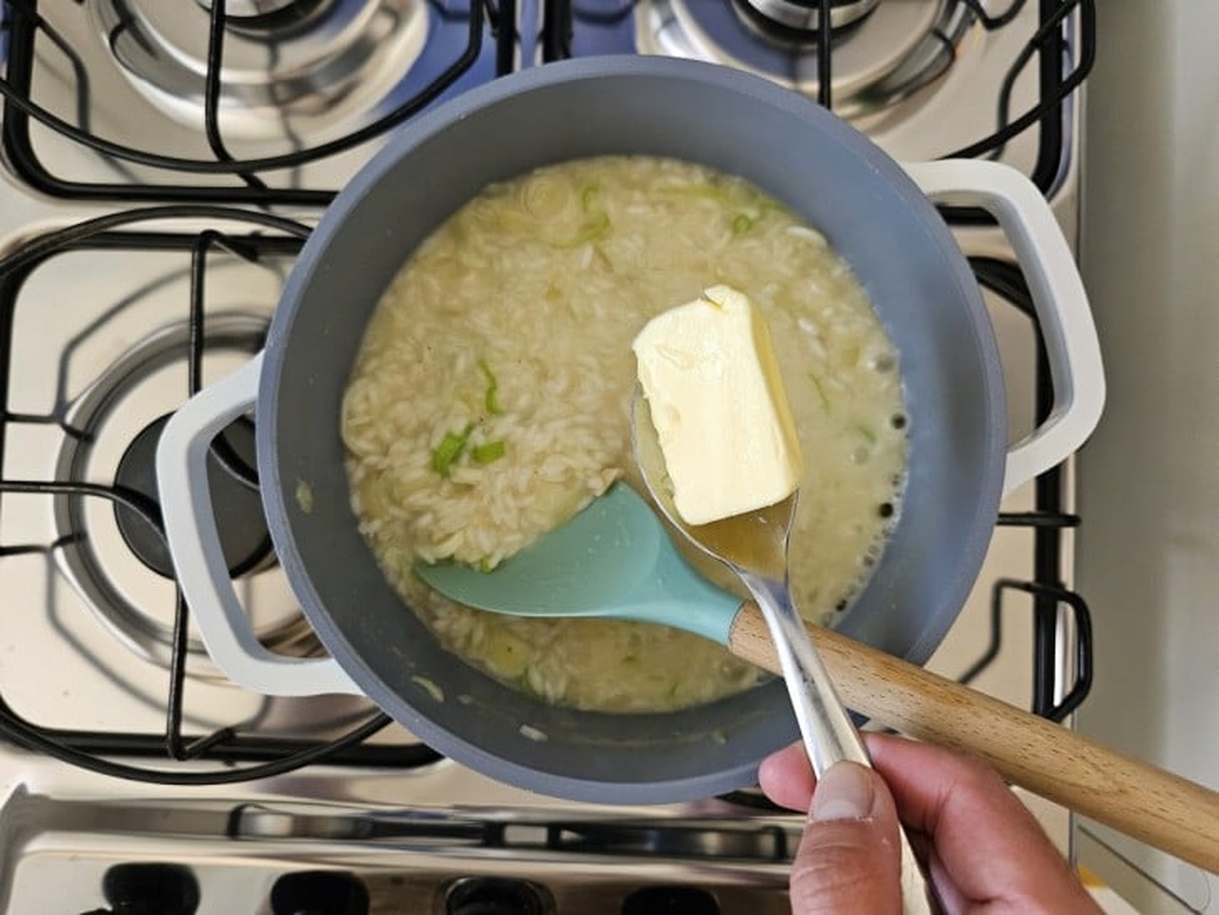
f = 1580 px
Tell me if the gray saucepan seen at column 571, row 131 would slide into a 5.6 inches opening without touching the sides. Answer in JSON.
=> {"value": false}
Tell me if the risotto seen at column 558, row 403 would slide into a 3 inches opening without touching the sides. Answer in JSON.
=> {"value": false}
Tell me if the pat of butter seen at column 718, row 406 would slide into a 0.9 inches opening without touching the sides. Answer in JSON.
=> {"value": false}
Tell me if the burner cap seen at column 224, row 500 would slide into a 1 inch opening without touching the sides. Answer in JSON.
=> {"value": false}
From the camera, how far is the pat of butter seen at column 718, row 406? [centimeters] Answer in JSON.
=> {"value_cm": 46.8}
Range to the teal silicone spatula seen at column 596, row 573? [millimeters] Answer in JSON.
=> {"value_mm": 505}
